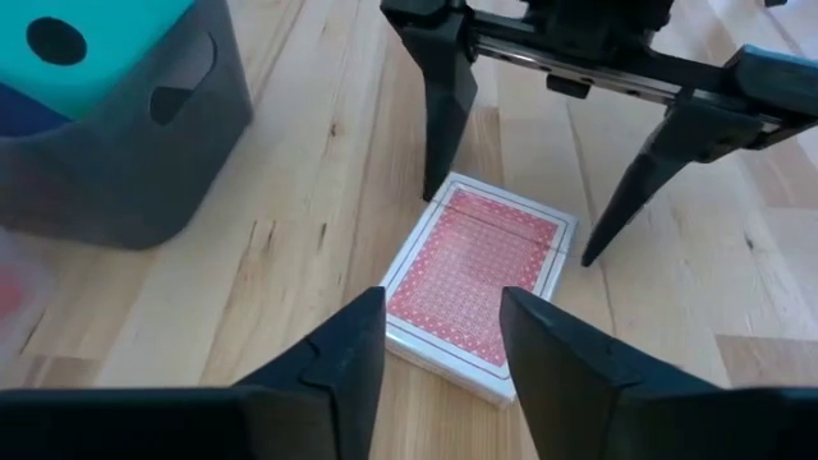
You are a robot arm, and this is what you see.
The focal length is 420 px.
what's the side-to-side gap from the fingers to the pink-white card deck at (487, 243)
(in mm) Right 24 mm
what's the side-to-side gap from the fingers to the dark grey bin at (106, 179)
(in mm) Left 132 mm
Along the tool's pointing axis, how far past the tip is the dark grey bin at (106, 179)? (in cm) 6.5 cm
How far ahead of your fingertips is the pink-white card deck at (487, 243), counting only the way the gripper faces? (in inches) 3.0 in
